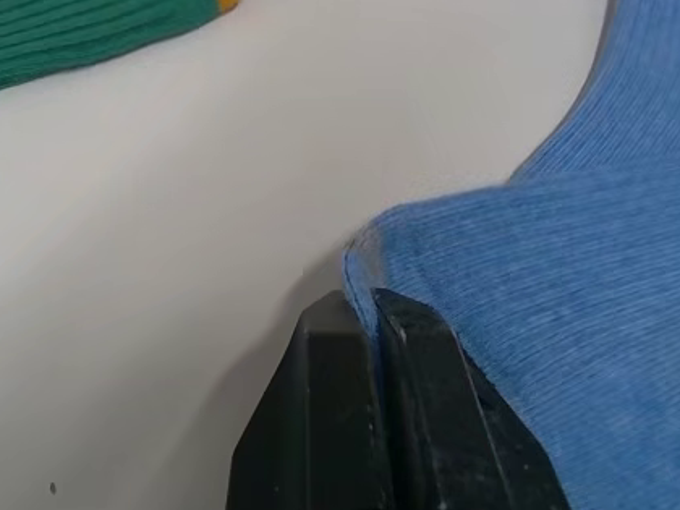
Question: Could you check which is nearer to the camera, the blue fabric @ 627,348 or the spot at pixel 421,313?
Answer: The spot at pixel 421,313 is nearer.

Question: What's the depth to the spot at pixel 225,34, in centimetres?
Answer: I'd estimate 14.0 cm.

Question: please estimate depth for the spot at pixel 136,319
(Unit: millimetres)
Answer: I'd say 107 mm.

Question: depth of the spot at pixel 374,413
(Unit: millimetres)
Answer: It's about 65 mm away.

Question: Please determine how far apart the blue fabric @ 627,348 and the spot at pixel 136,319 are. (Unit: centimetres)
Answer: I'd say 8.1 cm.

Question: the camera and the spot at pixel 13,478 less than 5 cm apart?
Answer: no

